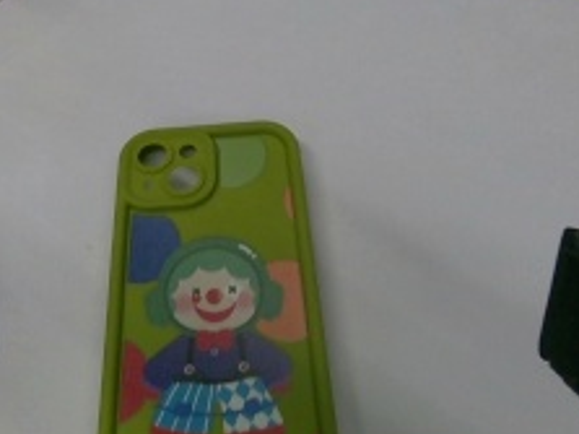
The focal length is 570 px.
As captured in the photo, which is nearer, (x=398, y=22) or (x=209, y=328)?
(x=209, y=328)

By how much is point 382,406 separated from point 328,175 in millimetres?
93

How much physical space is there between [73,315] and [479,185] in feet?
0.544

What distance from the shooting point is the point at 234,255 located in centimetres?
20.8

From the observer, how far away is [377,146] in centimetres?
24.5

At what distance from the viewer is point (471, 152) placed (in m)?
0.243

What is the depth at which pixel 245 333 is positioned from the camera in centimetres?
19.3

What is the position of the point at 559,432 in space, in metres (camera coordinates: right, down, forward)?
(0.082, 0.066, 0.189)

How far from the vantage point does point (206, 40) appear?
0.281 metres

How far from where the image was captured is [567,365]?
9.3 cm

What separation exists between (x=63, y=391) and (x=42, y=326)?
2.7 cm

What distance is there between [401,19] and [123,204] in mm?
166

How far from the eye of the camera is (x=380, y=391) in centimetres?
19.4

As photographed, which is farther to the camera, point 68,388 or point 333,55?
point 333,55

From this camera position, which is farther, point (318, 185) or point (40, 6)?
point (40, 6)

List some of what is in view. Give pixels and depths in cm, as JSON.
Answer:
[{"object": "green case", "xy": [219, 315], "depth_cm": 19.6}]

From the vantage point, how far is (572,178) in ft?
0.775

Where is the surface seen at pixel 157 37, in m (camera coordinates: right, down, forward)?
(-0.068, -0.093, 0.283)
